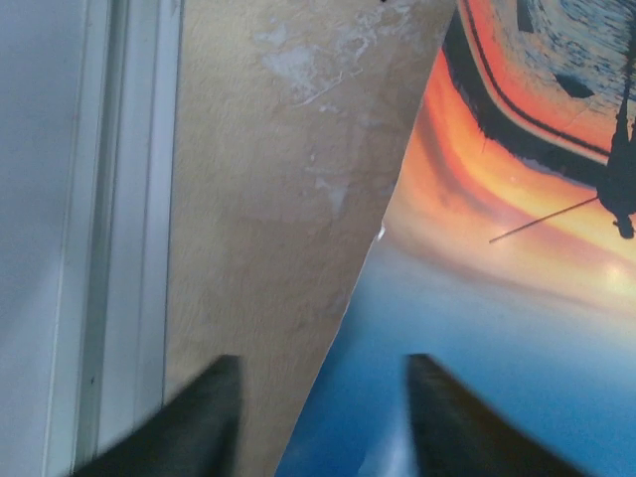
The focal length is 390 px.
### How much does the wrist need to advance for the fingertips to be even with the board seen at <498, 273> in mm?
About 57 mm, forward only.

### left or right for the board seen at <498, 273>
Right, that's it.

